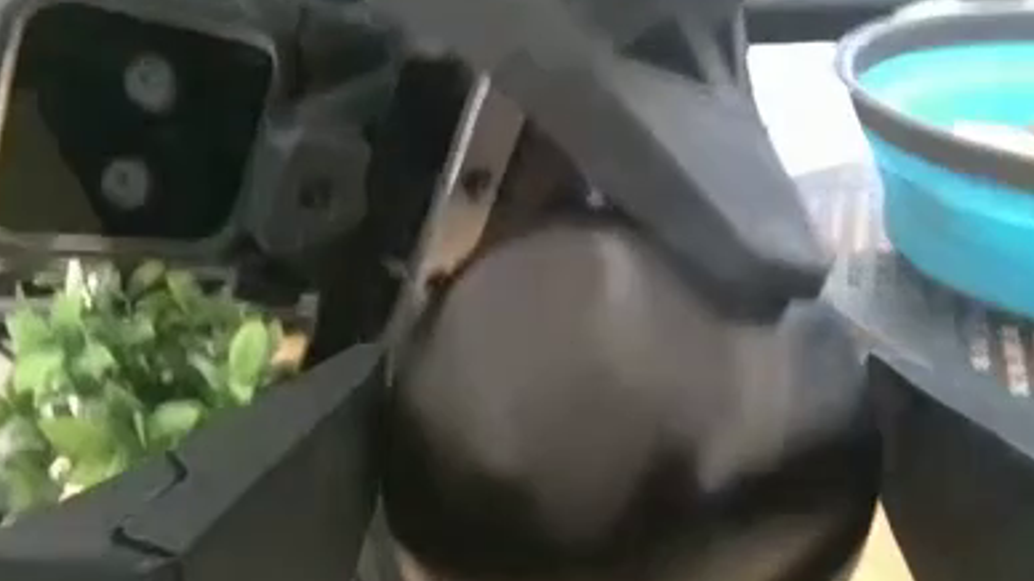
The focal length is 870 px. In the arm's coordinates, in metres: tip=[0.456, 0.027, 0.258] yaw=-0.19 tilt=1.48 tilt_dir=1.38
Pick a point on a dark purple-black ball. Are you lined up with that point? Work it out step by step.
Dark purple-black ball: at (627, 446)
Where the gripper would land if lowered vertically: (646, 380)
Gap right in the image ≈ -0.004 m
Gap up in the image ≈ -0.028 m
Image right, in the arm's axes = (cos(yaw), sin(yaw)) = (cos(-0.19), sin(-0.19)) = (0.982, -0.189)
Image up, in the arm's axes = (-sin(yaw), cos(yaw)) = (0.189, 0.982)
Move = gap right · image right + gap up · image up = -0.004 · (0.982, -0.189) + (-0.028) · (0.189, 0.982) = (-0.009, -0.027) m
New position = tip + move = (0.456, 0.027) + (-0.009, -0.027) = (0.447, 0.000) m
Distance to move = √((-0.009)² + (-0.027)²) = 0.028 m
Lined up (within 0.02 m)? 0.028 ≥ 0.02, so no
